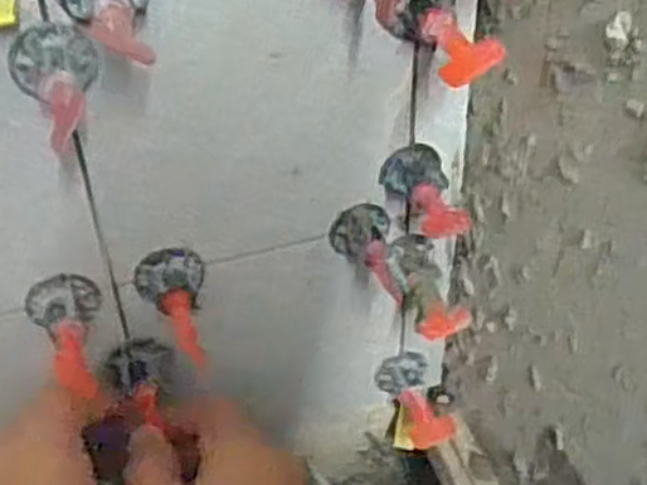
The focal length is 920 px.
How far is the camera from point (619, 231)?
0.334 m

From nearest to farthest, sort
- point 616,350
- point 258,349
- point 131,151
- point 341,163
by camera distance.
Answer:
point 616,350 < point 131,151 < point 341,163 < point 258,349

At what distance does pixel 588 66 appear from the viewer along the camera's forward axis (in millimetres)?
331

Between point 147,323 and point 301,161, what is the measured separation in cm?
11.4

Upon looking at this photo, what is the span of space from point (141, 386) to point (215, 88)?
0.516 feet

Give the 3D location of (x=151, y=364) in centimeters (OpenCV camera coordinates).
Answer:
(-8.7, 6.2, 47.1)

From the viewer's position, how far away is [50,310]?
0.428 metres

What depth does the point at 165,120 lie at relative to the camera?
0.393 metres

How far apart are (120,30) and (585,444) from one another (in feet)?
0.862

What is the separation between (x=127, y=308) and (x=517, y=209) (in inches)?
7.61

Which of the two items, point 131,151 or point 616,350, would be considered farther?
point 131,151

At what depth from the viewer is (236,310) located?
0.475 m

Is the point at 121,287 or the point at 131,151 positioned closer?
the point at 131,151

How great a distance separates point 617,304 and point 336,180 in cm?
15.3

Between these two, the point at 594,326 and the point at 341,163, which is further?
the point at 341,163

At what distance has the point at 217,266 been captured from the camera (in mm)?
453

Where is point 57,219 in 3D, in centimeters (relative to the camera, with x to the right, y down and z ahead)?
(-11.6, -1.0, 40.7)

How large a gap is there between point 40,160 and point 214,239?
3.66 inches

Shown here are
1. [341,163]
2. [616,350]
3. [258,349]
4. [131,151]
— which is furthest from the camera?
[258,349]

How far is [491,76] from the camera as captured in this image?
412 mm

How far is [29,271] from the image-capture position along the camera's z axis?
16.60 inches

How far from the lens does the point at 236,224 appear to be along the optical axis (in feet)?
1.445

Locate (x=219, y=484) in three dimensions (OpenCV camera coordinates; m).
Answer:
(-0.043, 0.100, 0.383)
